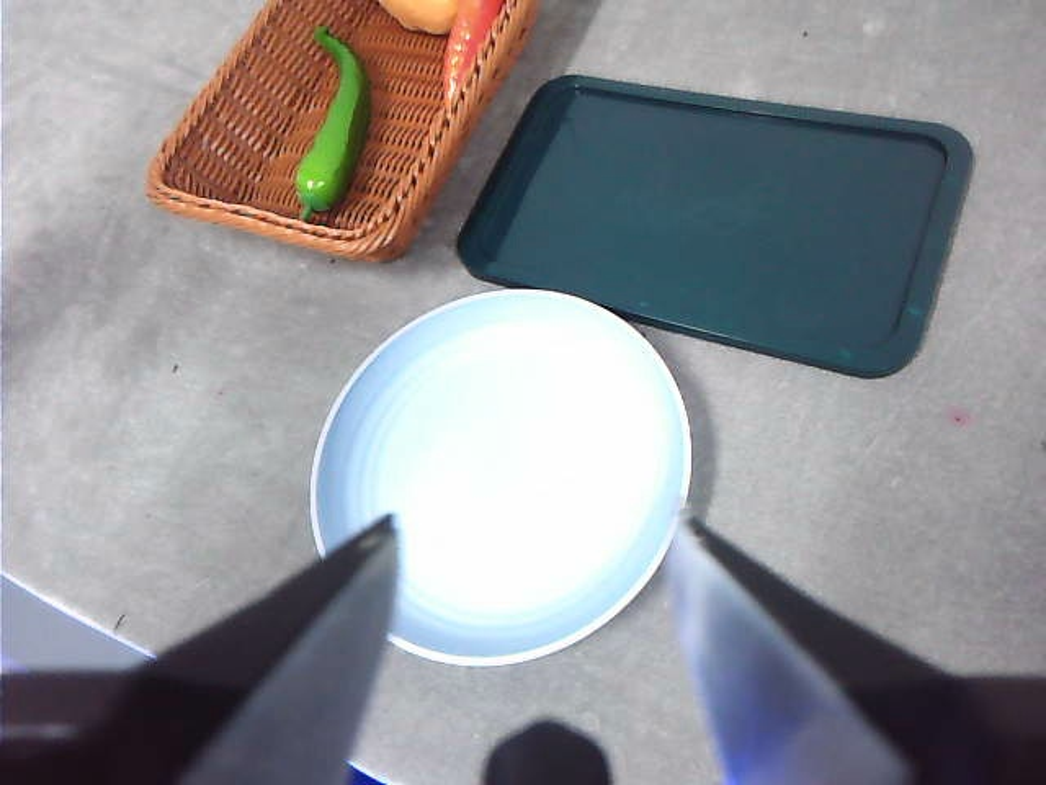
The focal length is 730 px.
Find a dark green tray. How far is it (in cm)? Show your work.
Pixel: (719, 223)
Endpoints: (503, 153), (946, 262)
Apparent size = √((946 - 503)² + (262 - 153)²) = 456 px
Physical size ≈ 26.5 cm
Depth = focal length × physical size / apparent size = 730 × 26.5 / 456 = 42.4 cm
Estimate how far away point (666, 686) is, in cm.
33.0
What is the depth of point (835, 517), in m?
0.343
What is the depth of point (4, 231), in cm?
56.4
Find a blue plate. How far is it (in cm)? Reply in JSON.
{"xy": [507, 468], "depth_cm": 39.0}
